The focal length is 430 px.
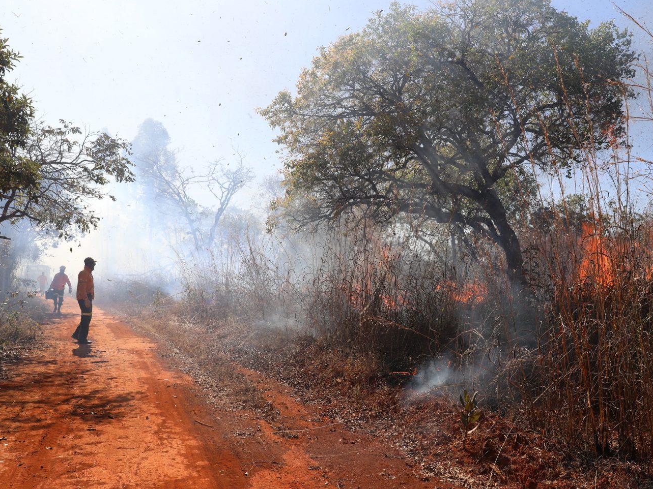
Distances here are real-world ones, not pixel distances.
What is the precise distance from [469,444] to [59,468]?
3.10 meters

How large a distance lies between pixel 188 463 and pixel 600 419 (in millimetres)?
3024

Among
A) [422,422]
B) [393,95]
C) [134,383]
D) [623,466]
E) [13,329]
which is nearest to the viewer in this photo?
[623,466]

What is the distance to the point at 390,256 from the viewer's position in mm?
5950

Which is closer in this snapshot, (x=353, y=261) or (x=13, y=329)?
(x=353, y=261)

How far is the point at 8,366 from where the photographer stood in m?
6.31

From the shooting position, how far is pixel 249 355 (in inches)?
296

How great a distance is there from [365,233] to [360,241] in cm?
26

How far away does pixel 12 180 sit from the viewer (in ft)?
16.9

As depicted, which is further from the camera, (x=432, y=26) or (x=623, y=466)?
(x=432, y=26)

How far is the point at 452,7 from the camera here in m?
9.89

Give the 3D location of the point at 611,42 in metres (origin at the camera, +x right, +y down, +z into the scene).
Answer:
(6.10, -4.31, 9.13)

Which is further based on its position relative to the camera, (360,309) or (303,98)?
(303,98)

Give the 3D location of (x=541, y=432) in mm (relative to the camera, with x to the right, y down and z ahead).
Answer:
(1642, 1437, 3241)

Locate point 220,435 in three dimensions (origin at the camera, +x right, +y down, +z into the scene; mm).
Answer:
(-982, 1785, 4058)

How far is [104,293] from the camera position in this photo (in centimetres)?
2652

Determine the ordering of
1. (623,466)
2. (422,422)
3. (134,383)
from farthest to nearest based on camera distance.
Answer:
(134,383), (422,422), (623,466)

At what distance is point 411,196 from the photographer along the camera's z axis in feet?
19.8

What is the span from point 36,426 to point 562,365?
14.8ft

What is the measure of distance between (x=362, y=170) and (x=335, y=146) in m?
0.88

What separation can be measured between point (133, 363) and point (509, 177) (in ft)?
30.8

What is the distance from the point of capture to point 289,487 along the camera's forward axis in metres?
3.09

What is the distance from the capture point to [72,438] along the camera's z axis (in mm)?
3783
